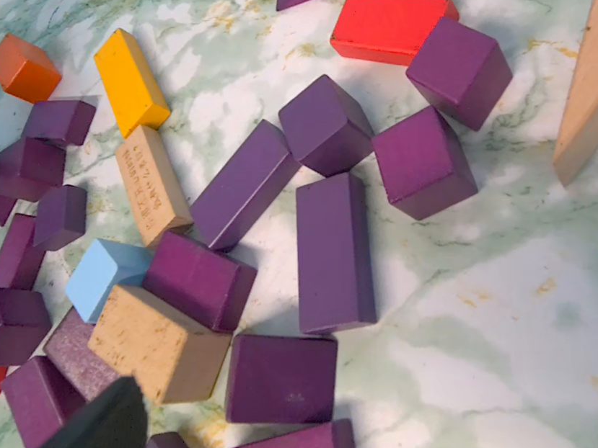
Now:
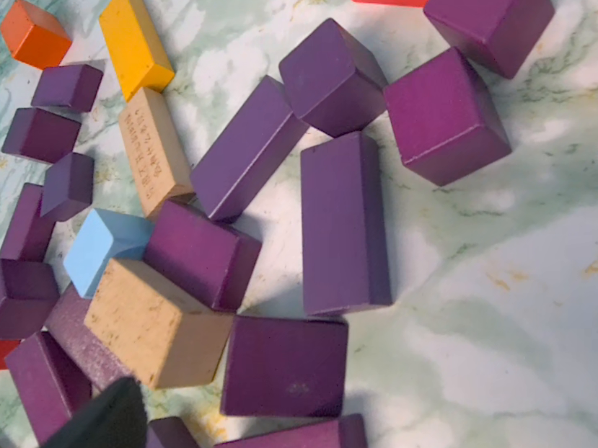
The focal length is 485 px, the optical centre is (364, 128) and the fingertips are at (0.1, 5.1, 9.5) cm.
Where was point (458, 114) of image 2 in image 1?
[435, 161]
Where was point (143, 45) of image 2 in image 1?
[141, 85]
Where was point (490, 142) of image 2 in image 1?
[461, 184]
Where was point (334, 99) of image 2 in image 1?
[328, 145]
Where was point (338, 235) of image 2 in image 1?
[331, 262]
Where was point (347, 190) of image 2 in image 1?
[338, 224]
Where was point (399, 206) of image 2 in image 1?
[383, 237]
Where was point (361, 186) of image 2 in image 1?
[351, 220]
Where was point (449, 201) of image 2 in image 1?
[426, 233]
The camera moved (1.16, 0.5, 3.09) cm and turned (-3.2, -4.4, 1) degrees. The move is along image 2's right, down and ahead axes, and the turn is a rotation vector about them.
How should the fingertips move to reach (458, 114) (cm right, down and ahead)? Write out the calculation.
Match in image 1: (435, 161)
Lens distortion: small, but non-square pixels can throw off triangulation
Depth ≈ 14.7 cm
Right of the camera = (x − centre x) × depth ÷ focal length = (458 − 364) × 14.7 ÷ 485 = 2.8 cm
Down from the camera = (y − centre y) × depth ÷ focal length = (114 − 128) × 14.7 ÷ 485 = -0.4 cm
From the fingertips = (right, down, depth) − fingertips = (2.8, -0.4, 14.7) − (0.1, 5.1, 9.5) = (2.7, -5.5, 5.2) cm
Between the fingers? no
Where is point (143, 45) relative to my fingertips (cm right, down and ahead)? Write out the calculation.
Match in image 1: (141, 85)
Lens distortion: small
With the camera's turn undone = (141, 85) rotated by (3.2, 4.4, -1) degrees = (183, 63)
Parallax in x = 183 − 143 = 40 px
Pixels from centre = 183 − 364 = -181 px
Depth = (focal length × move right − pixels from centre × move ahead) ÷ parallax = (485 × 1.16 − (-181) × 3.09) ÷ 40 = (562.6 − (-559.29)) ÷ 40 = 1121.89 ÷ 40 = 28.0 cm
Right of the camera ≈ -12.9 cm
Down from the camera ≈ -4.5 cm
From the fingertips = (right, down, depth) − fingertips = (-12.9, -4.5, 28.0) − (0.1, 5.1, 9.5) = (-13.0, -9.6, 18.5) cm
Between the fingers? no
